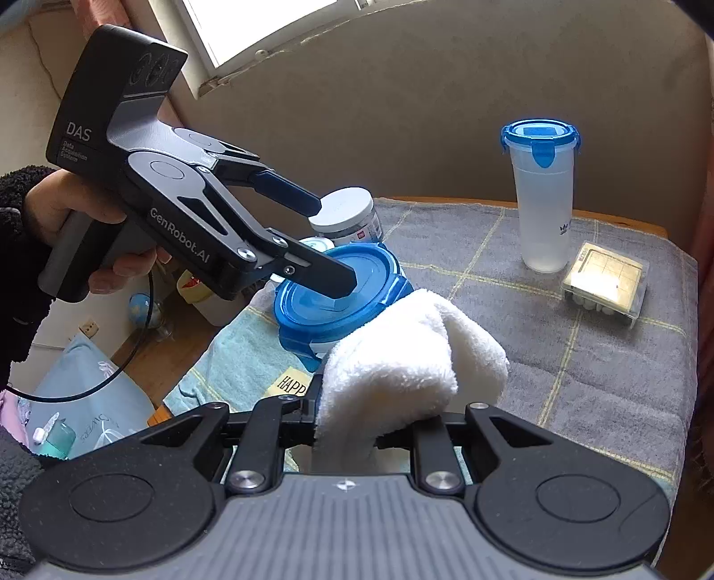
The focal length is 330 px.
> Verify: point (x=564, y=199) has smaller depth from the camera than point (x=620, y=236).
yes
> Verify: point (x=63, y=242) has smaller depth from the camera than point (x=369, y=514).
no
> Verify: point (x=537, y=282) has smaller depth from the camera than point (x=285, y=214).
yes
